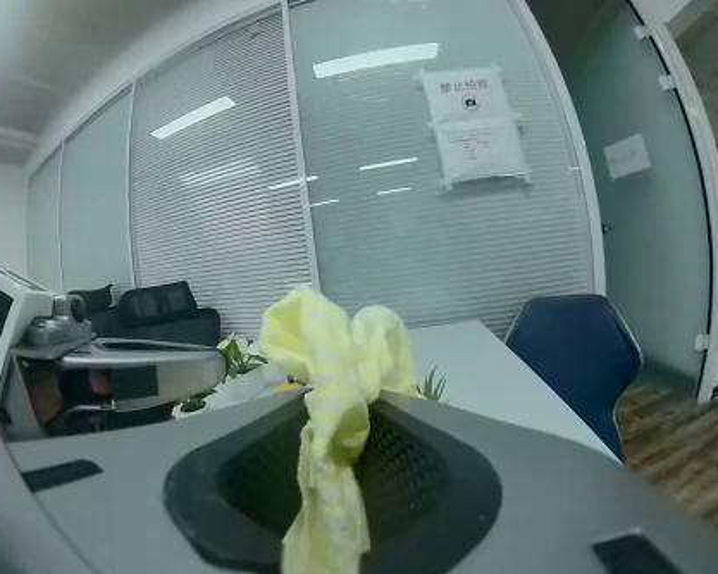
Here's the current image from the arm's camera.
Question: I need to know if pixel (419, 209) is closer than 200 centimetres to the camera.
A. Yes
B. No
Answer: A

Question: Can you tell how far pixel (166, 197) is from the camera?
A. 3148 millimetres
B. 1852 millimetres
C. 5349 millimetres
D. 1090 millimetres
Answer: D

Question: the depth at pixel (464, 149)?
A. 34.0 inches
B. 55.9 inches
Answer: A

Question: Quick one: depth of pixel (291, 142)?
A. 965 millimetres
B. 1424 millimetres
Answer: A

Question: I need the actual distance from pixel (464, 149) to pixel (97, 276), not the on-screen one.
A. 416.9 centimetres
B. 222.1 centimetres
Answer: B

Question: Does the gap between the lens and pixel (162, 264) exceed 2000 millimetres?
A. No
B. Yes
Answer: A

